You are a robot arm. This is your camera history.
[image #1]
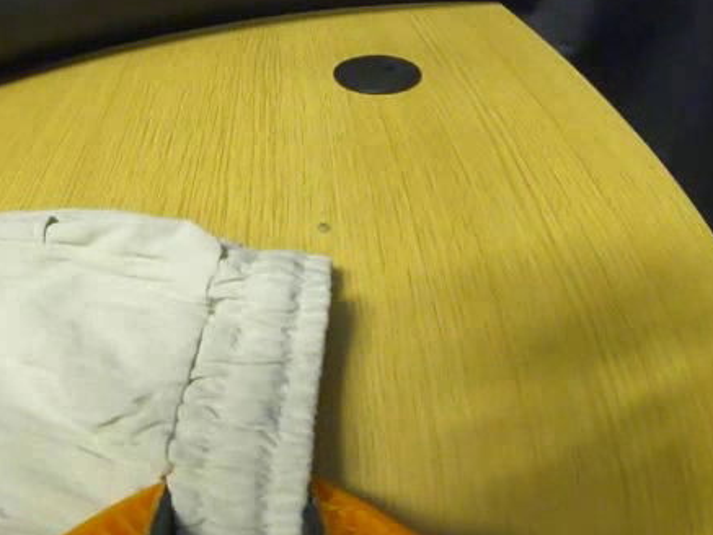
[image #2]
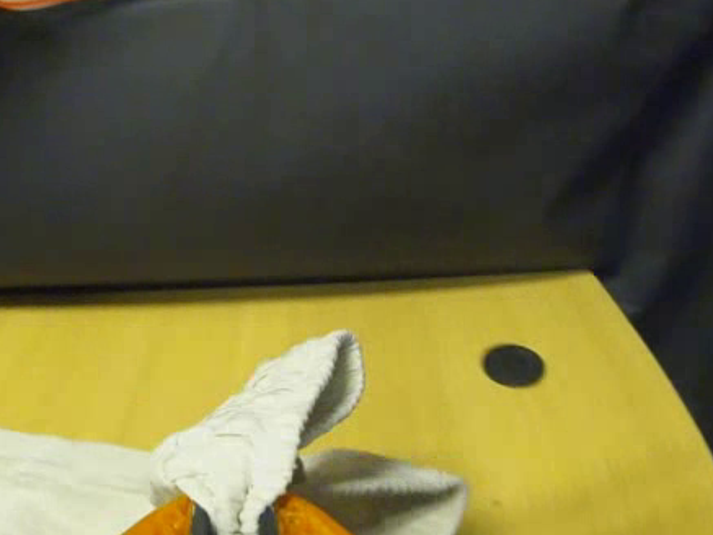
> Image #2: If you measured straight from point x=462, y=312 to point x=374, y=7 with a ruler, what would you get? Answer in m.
0.313
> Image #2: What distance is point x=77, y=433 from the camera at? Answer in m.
0.340
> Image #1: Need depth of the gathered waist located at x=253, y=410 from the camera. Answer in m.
0.145
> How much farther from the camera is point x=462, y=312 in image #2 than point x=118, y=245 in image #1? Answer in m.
0.291
